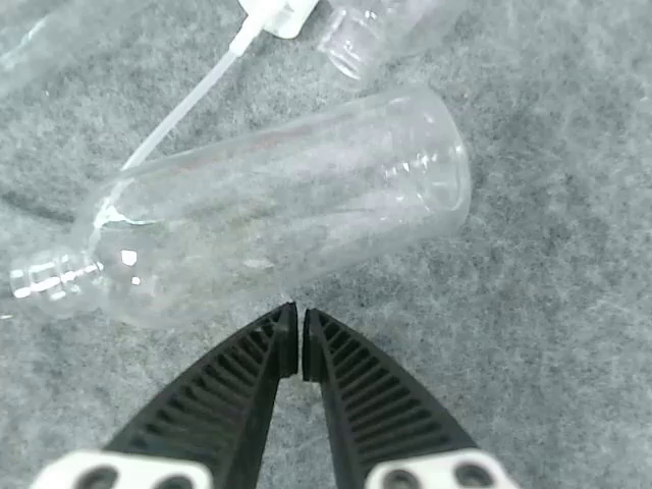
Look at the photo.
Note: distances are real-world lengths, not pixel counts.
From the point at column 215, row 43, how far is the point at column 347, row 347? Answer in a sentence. The distance separating the point at column 215, row 43 and the point at column 347, row 347 is roughly 4.2 inches.
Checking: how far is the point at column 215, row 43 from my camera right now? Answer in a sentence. The point at column 215, row 43 is at a depth of 5.9 inches.
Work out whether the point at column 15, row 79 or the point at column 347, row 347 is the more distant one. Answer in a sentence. Measured from the camera, the farther of the point at column 15, row 79 and the point at column 347, row 347 is the point at column 15, row 79.
